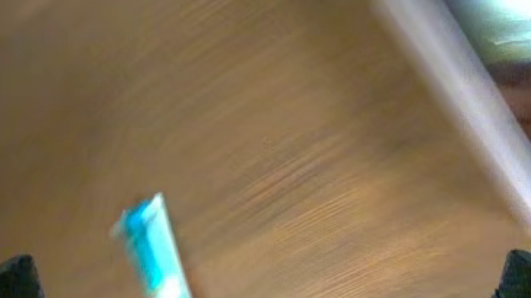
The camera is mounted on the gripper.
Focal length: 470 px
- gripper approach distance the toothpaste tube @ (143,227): 9.1 inches
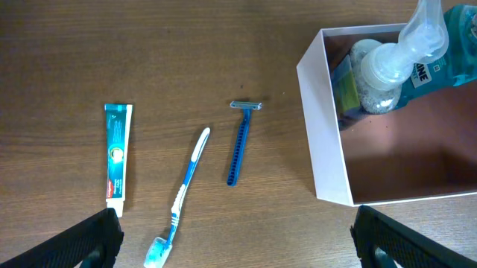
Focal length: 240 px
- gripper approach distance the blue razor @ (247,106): 9.4 inches
